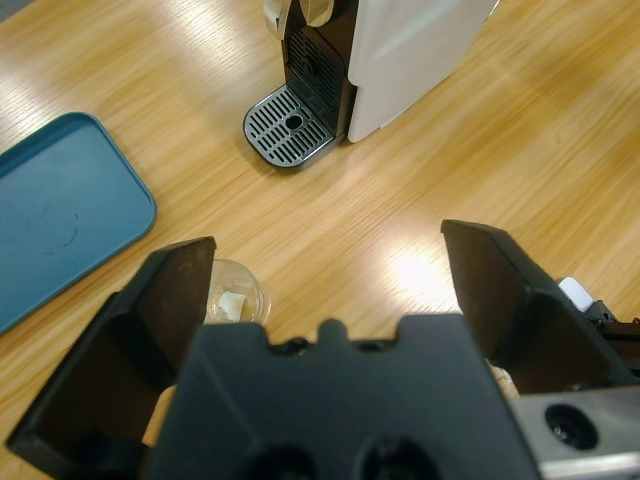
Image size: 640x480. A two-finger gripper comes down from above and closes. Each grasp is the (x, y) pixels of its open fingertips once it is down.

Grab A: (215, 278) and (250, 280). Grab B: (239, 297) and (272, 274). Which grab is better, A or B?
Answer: B

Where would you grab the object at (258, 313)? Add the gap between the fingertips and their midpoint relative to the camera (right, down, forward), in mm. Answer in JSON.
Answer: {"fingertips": [[240, 289], [265, 271]], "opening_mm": 31, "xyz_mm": [-78, 22, 312]}

